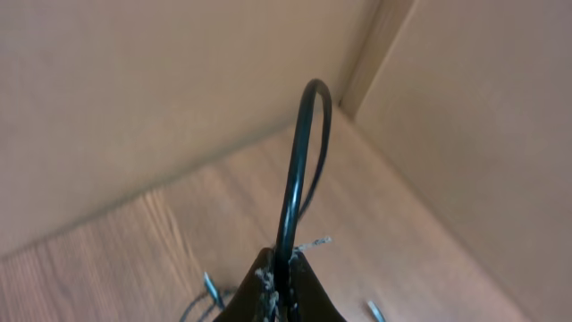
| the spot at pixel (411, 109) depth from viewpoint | 46cm |
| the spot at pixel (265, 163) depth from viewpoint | 53cm |
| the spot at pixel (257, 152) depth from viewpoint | 54cm |
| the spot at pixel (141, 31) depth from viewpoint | 29cm |
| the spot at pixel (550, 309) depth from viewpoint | 40cm |
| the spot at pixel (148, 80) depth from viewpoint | 34cm |
